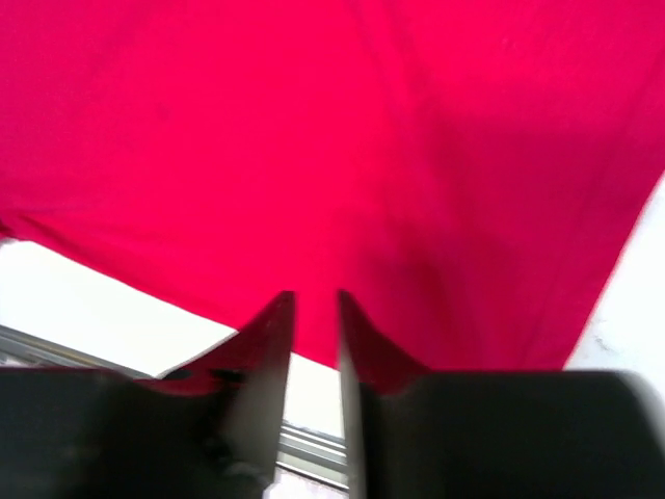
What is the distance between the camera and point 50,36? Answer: About 23.3 centimeters.
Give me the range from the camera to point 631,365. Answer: About 20.7 centimeters.
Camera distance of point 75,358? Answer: About 35.6 centimeters.
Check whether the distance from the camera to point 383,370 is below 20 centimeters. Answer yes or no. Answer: Yes.
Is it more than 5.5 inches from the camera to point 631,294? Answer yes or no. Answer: Yes.
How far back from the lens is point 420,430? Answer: About 4.7 centimeters.
